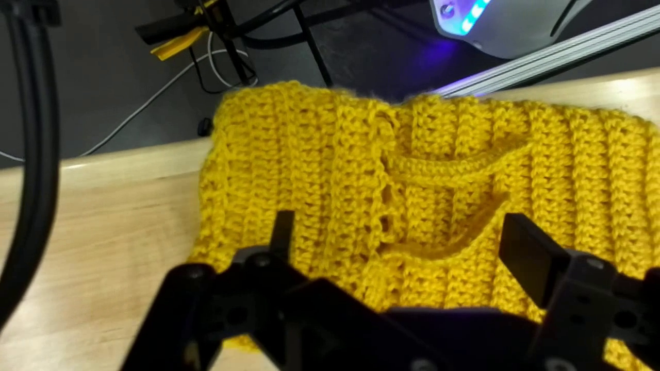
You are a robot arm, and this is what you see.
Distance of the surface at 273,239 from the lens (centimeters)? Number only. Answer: 12.9
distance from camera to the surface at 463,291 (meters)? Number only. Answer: 0.208
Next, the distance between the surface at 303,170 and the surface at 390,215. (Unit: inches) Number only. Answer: 2.2
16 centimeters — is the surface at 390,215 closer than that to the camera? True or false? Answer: false
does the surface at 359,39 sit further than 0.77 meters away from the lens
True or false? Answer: false
